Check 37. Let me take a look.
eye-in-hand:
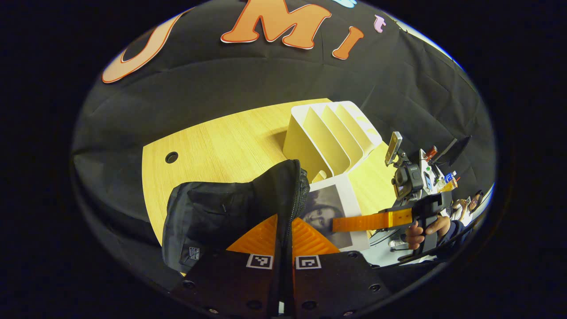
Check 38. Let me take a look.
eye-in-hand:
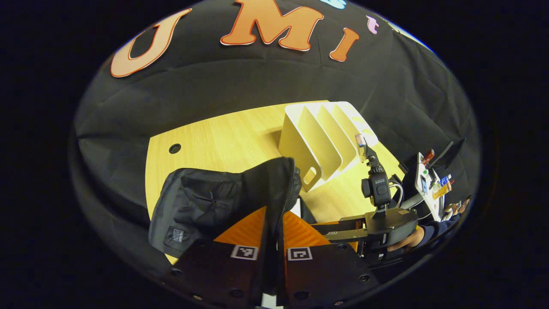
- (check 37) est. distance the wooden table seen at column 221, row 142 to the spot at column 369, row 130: 60 cm
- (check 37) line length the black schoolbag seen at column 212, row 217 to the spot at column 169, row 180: 25 cm
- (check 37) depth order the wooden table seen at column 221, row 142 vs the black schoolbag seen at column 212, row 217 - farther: The wooden table
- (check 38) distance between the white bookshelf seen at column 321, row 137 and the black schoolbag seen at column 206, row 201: 39 cm
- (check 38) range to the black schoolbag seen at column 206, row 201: 31 cm
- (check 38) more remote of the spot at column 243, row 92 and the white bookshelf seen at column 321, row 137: The spot at column 243, row 92
